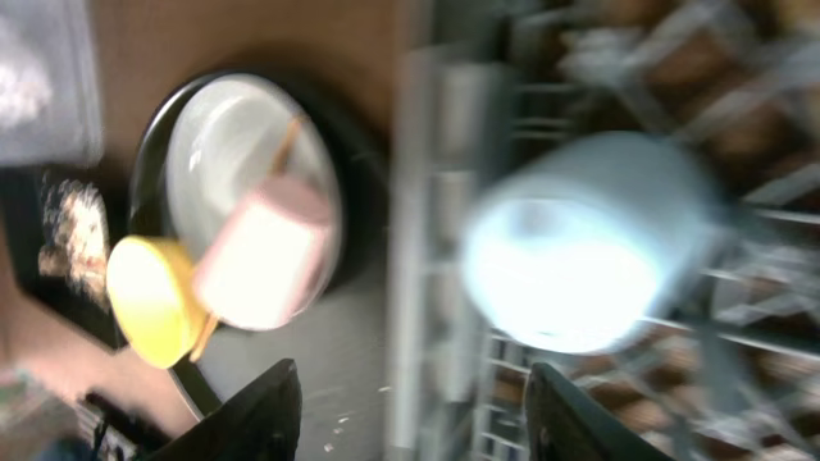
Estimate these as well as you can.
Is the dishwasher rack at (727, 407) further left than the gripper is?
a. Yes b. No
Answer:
b. No
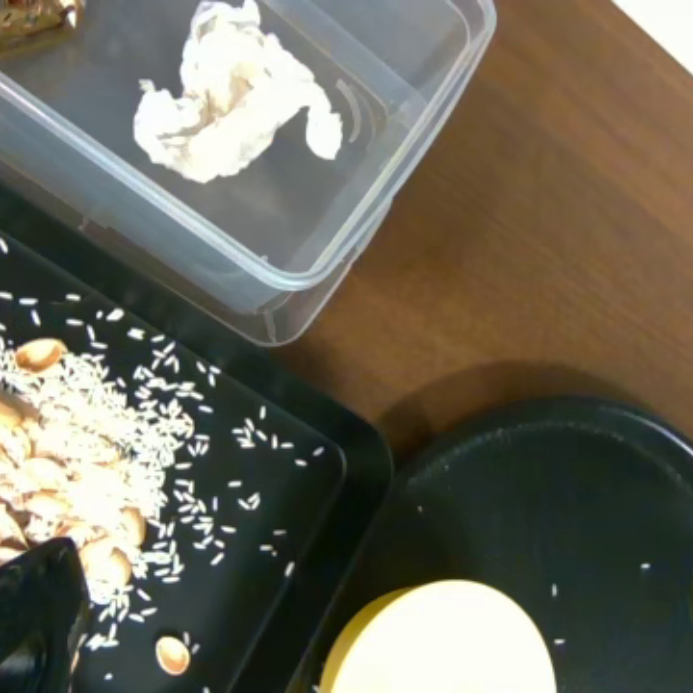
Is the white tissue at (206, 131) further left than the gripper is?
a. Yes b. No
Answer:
a. Yes
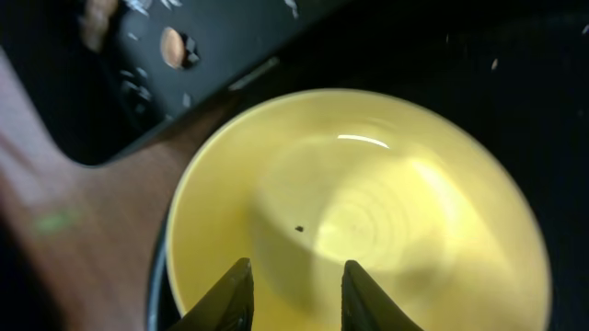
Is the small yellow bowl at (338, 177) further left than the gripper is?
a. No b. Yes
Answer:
a. No
